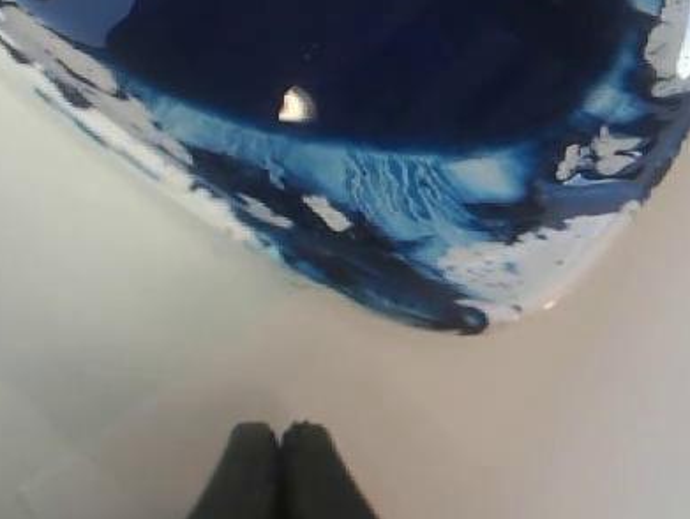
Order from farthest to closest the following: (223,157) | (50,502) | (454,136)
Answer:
(454,136) → (223,157) → (50,502)

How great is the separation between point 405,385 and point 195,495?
0.141ft

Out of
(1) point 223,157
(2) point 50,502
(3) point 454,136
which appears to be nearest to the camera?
(2) point 50,502

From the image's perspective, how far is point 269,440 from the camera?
0.357 feet

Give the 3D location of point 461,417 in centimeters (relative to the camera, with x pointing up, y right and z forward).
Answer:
(-2.7, 2.0, 15.1)

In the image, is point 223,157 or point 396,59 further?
point 396,59

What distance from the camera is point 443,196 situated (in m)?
0.163

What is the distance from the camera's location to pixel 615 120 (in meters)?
0.197

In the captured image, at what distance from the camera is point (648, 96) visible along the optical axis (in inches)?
8.07

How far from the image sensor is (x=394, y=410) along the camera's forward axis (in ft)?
0.478

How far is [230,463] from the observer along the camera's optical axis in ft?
0.332

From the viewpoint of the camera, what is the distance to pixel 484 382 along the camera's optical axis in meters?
0.158

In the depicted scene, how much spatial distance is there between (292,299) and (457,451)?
0.037m

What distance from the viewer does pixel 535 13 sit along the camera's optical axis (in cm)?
21.3

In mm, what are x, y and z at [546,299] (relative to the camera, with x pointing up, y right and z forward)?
(-6, 31, 138)

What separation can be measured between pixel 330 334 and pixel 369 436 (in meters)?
0.018

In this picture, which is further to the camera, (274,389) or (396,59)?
(396,59)

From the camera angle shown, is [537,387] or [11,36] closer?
[11,36]

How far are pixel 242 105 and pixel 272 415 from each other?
56 millimetres

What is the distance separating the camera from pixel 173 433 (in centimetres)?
12.5

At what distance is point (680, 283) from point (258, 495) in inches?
5.21

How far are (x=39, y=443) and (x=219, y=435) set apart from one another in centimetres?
2.6

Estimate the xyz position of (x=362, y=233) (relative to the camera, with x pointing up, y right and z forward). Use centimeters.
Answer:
(0.4, 0.3, 14.4)
